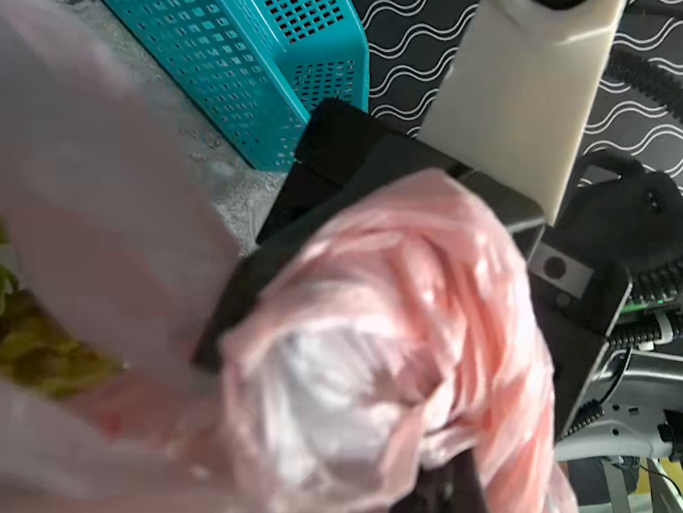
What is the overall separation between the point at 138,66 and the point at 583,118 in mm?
370

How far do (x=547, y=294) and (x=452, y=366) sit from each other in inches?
2.67

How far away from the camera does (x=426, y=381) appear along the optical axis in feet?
0.28

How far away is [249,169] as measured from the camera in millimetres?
506

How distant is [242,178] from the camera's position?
49.6 cm

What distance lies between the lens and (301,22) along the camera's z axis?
1.917 feet

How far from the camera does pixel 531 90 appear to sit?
12.4cm

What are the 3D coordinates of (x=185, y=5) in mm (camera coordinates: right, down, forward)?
(-107, -168, 345)

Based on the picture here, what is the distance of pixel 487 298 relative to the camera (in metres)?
0.08

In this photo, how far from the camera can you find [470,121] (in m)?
0.13

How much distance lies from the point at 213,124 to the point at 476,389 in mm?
431

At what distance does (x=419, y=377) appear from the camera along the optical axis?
0.09 metres

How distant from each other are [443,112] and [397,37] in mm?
516

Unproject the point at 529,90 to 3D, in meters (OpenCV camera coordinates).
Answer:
(0.055, -0.046, 0.124)

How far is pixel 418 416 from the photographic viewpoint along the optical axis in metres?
0.08

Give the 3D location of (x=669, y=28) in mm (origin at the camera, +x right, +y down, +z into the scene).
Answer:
(401, -261, 473)
